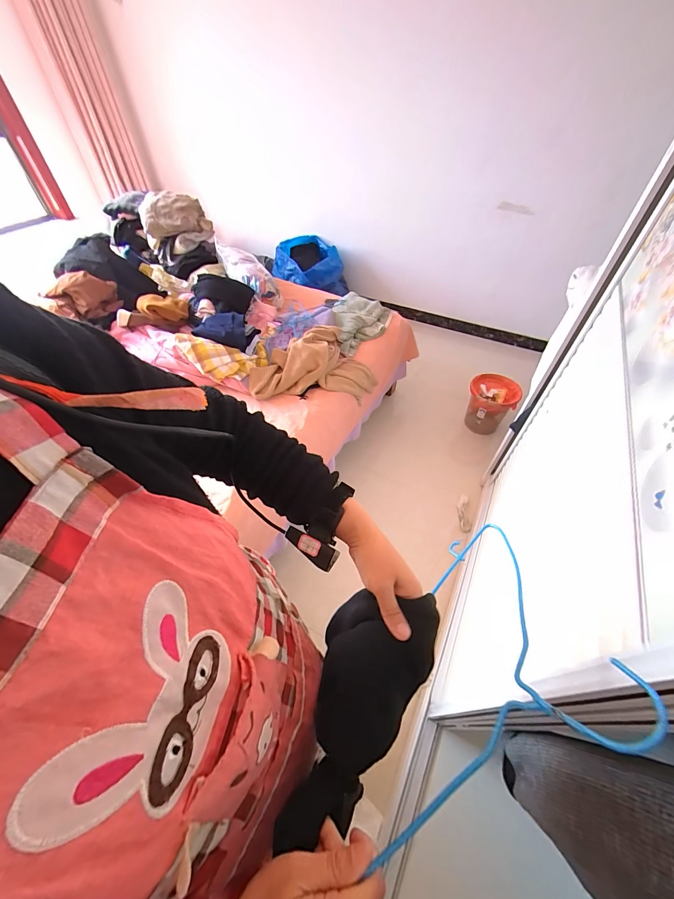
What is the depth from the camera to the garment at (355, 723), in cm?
33.3
